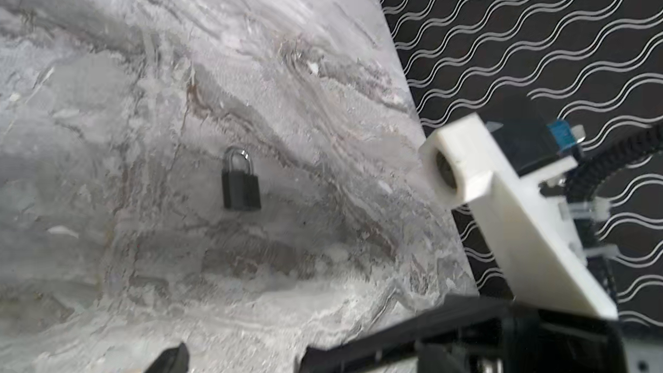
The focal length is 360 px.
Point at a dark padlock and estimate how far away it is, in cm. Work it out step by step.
Pixel: (240, 181)
Edge pixels: (237, 146), (242, 210)
Size in the image = √((242 - 237)² + (210 - 146)²) = 64 px
True size ≈ 5.5 cm
Depth = focal length × true size / size in the image = 360 × 5.5 / 64 = 30.9 cm
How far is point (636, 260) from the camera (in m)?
0.50
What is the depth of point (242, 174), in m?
0.31
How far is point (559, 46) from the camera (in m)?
0.56
